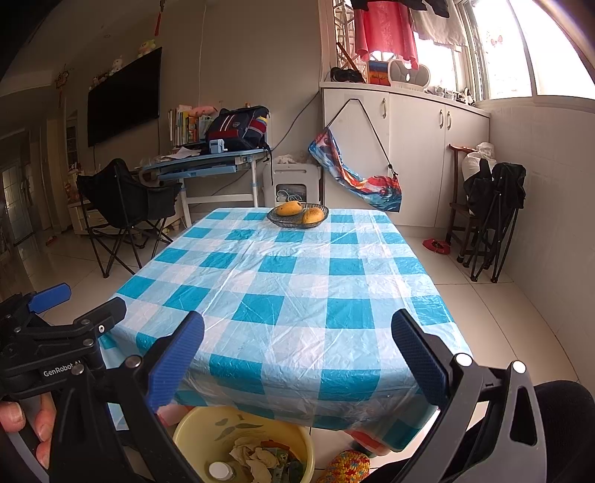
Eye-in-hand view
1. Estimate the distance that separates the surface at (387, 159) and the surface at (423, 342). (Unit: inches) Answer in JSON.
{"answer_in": 54.5}
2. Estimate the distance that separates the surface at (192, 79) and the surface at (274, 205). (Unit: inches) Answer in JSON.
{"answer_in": 50.0}
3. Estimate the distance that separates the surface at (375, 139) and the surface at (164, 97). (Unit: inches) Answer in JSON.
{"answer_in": 67.0}
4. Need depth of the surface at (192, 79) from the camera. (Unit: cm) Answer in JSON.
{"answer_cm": 128.7}
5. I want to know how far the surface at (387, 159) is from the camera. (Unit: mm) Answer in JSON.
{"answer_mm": 1234}
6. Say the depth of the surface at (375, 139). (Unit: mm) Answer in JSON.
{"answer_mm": 1192}
